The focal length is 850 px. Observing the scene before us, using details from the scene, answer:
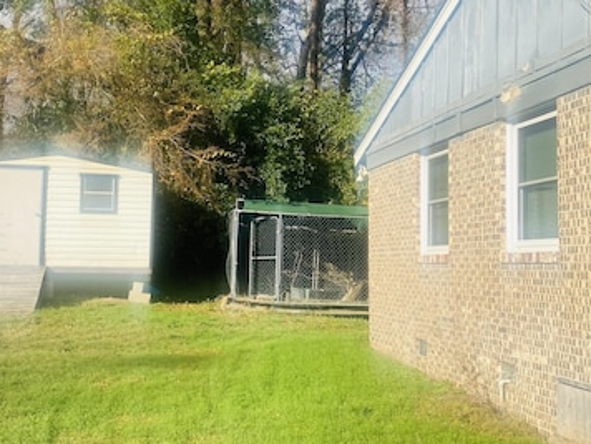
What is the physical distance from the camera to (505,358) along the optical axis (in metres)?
7.30

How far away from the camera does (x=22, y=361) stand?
31.9 ft

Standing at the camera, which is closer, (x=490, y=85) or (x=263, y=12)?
(x=490, y=85)

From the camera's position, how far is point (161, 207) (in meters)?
18.7

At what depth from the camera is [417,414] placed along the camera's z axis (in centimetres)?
710

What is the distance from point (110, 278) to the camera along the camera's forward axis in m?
17.0

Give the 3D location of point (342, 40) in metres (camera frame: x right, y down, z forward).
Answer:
(1.39, -5.32, 24.95)

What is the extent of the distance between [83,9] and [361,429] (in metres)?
15.2

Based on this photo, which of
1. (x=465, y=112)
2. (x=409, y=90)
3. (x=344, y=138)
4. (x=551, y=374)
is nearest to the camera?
(x=551, y=374)

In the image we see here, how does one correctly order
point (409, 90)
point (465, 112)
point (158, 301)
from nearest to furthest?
1. point (465, 112)
2. point (409, 90)
3. point (158, 301)

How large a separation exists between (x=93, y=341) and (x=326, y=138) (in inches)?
434

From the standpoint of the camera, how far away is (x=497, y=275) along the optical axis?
745 cm

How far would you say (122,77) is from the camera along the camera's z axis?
18.6 meters

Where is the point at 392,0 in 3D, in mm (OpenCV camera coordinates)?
(2473, -5620, 21552)

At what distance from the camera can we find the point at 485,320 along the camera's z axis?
7.70 metres

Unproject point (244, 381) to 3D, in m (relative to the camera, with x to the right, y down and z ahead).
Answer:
(-0.52, 1.64, 8.81)

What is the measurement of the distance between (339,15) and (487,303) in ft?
60.8

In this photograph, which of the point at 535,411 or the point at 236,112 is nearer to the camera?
the point at 535,411

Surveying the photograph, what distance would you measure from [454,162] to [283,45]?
16.3 meters

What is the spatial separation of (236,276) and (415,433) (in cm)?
1126

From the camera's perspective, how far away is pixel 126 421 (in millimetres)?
6872

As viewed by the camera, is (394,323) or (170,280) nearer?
(394,323)

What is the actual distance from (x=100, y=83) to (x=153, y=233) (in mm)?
3707
